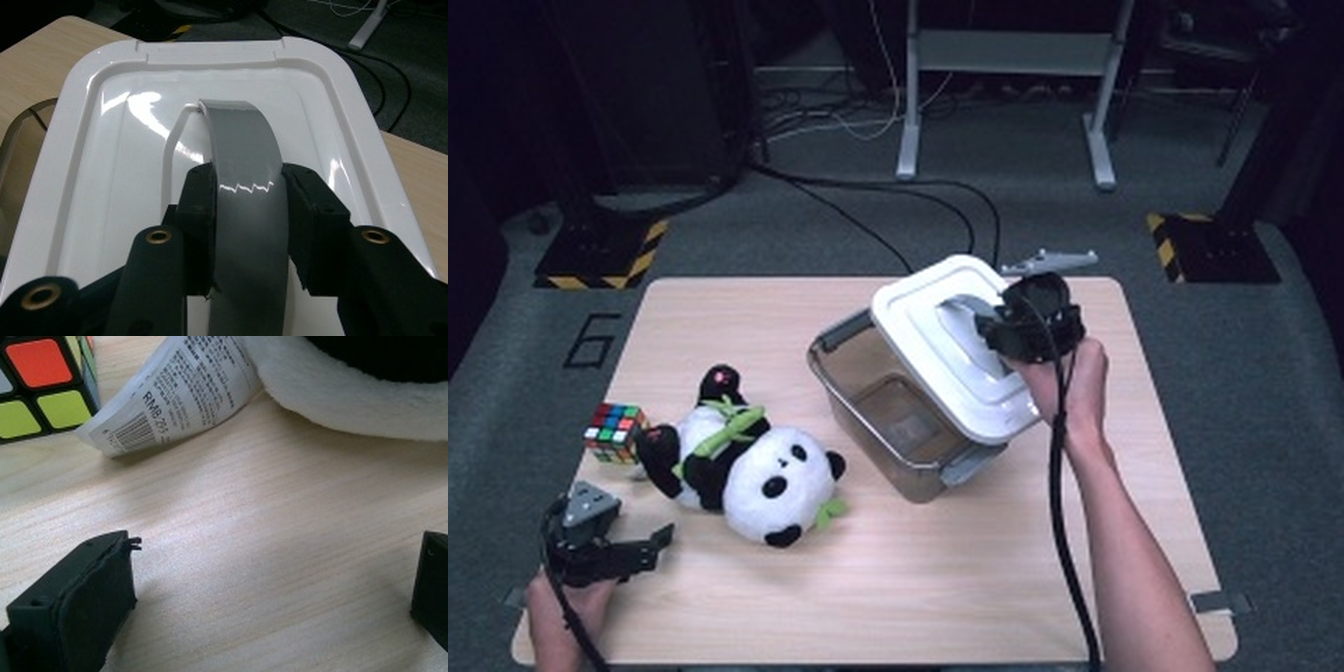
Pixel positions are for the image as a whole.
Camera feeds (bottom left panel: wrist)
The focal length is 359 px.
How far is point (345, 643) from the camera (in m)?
0.100
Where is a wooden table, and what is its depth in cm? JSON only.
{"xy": [264, 540], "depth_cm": 11.5}
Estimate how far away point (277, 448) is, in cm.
13.2
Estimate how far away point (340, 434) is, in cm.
13.6
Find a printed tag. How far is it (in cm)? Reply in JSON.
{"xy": [173, 389], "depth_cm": 11.3}
